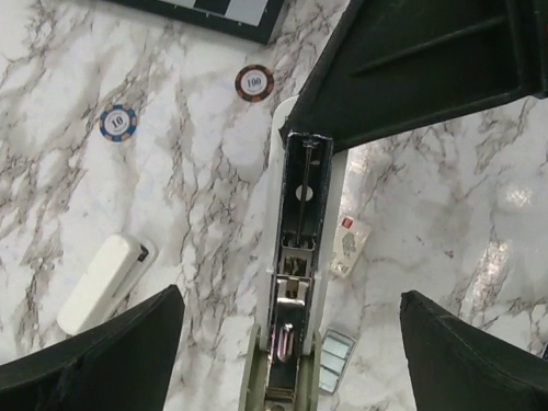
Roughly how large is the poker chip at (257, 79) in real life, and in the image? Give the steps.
Real span ≈ 3.9 cm
Opposite edges: (241, 96), (268, 69)
Span in pixels = √((268 − 241)² + (96 − 69)²) = 38 px
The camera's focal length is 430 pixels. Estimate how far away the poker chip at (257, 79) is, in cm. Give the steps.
Distance from the camera = focal length × real span / span in pixels = 430 × 3.9 / 38 = 44.1 cm
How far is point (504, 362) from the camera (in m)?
0.08
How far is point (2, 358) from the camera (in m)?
0.42
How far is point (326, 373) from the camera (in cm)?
37.9
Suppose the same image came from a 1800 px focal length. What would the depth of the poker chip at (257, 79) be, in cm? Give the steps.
Distance from the camera = focal length × real span / span in pixels = 1800 × 3.9 / 38 = 184.7 cm
